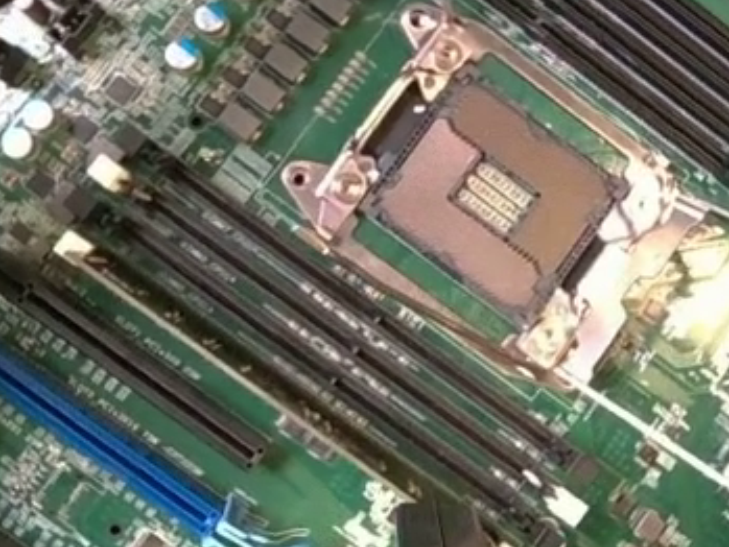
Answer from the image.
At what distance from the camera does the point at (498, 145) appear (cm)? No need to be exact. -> 23 cm
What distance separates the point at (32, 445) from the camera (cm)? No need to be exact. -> 23 cm
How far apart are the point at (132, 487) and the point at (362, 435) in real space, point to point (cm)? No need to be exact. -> 6 cm
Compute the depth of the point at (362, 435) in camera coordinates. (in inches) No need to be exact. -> 9 in
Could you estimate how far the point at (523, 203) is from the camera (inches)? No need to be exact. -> 9 in
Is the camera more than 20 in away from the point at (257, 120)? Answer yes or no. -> no
